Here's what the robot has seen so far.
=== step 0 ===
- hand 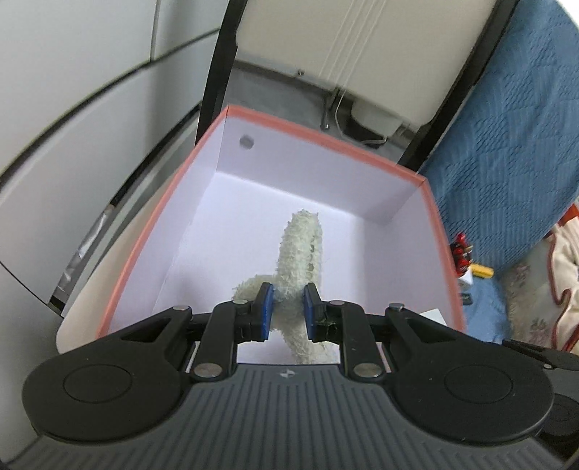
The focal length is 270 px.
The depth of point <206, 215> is 0.355 m.
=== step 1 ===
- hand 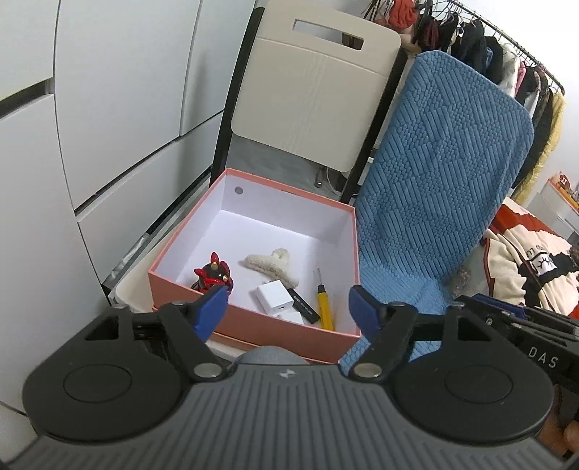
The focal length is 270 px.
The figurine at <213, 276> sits 0.405 m from the camera.
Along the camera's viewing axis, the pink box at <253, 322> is 0.341 m out.
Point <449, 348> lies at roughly 0.062 m from the camera.
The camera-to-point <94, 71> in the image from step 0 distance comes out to 0.232 m.
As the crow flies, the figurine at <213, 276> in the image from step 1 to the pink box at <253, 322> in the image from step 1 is 0.106 m.
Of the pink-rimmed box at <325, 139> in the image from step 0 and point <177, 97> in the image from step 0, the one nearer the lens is the pink-rimmed box at <325, 139> in the image from step 0.
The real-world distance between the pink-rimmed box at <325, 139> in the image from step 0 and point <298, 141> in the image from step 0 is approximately 0.037 m.
